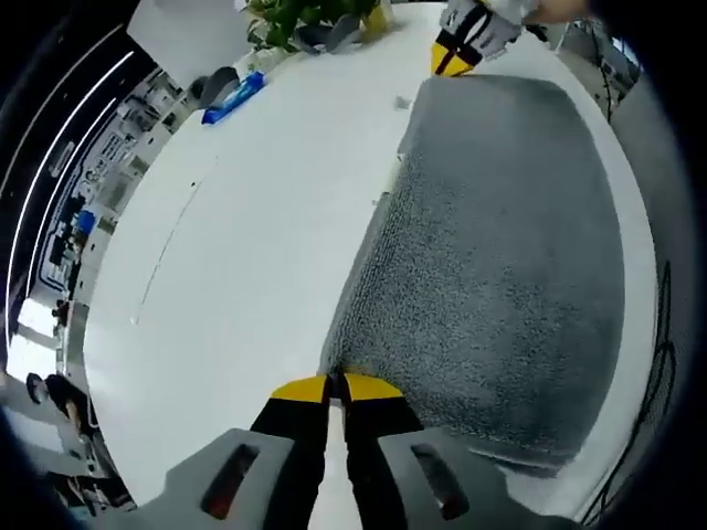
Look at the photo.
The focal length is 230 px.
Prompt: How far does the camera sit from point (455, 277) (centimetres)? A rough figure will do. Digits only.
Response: 12

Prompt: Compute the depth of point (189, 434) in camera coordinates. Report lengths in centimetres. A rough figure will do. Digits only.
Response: 15

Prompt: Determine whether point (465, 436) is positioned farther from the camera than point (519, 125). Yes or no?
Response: No.

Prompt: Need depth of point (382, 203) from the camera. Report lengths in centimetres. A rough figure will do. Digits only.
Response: 16

